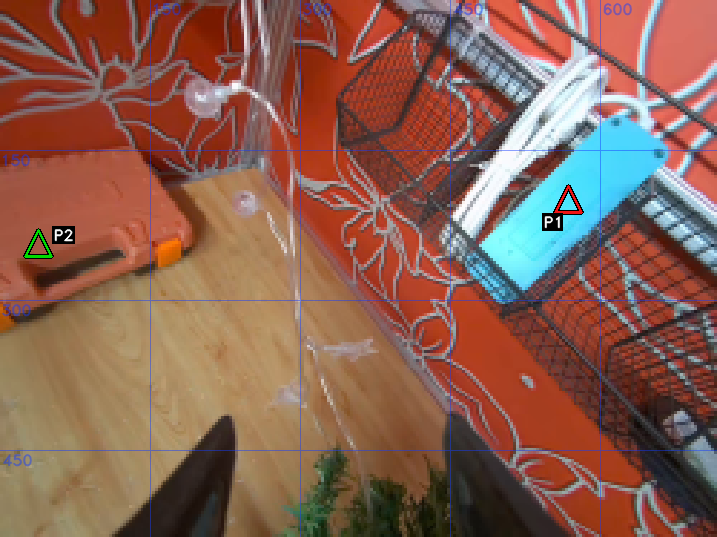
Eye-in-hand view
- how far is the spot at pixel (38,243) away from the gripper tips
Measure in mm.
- Right now, the spot at pixel (38,243) is 449 mm from the gripper tips.
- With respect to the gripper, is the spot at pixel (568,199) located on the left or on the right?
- Horizontally, the spot at pixel (568,199) is offset from the gripper to the right.
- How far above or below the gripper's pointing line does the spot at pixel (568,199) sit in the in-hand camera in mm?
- To line the gripper up with the spot at pixel (568,199) in its own frame, it must move 14 mm up.
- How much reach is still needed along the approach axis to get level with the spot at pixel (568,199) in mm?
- The axial distance from the jaws to the spot at pixel (568,199) is 178 mm.
